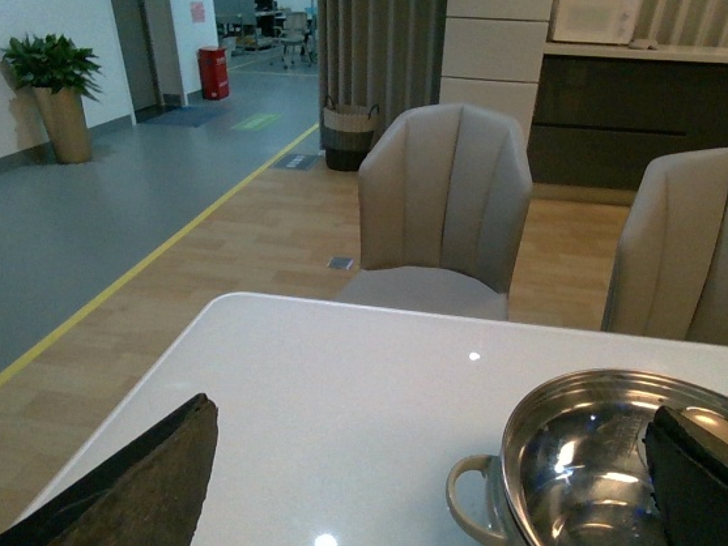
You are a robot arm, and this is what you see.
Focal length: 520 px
Operator: From fingertips to the pot @ [488, 504], what's the distance, in m? Number only.
Robot: 0.297
